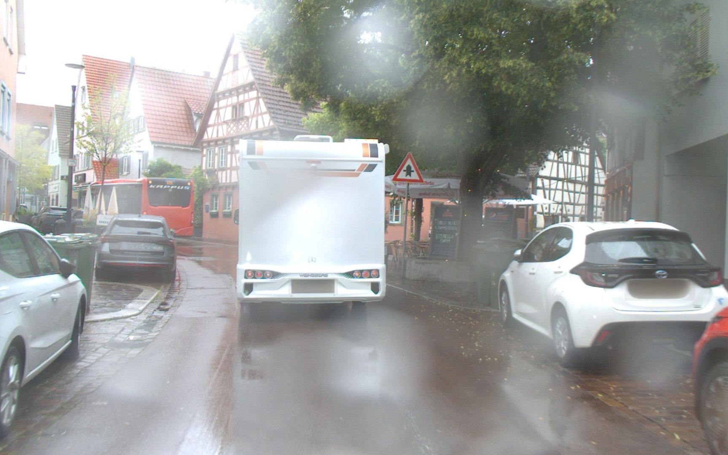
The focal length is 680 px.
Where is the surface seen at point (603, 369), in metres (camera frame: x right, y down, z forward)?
(2.41, 1.36, 6.85)

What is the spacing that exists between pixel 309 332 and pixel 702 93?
858cm

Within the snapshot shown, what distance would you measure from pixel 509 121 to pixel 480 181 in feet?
10.3

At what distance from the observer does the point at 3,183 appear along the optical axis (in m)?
21.1

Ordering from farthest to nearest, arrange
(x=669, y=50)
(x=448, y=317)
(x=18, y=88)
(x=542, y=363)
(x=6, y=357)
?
(x=18, y=88) → (x=669, y=50) → (x=448, y=317) → (x=542, y=363) → (x=6, y=357)

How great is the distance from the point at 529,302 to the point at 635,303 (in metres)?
2.10

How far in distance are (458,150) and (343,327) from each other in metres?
8.87

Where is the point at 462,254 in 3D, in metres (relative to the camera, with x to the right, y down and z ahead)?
(2.46, 0.65, 17.08)

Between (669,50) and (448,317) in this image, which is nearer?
(448,317)

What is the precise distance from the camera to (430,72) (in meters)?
12.9

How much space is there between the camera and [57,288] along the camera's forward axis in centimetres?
602

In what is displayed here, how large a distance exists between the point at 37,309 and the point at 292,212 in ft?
16.4

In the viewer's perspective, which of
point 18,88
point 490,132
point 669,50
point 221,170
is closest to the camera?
point 669,50

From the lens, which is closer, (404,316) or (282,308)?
(282,308)

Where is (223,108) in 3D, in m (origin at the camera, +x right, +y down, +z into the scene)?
(-7.91, -6.36, 38.32)

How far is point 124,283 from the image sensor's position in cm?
1491

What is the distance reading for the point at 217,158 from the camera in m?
38.9

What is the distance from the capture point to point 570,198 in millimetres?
48981

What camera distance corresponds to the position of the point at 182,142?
155 feet

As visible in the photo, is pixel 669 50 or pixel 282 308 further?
pixel 669 50

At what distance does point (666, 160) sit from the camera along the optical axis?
17.0m

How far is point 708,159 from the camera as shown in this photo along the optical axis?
54.8 feet

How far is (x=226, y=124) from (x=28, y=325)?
3360 cm
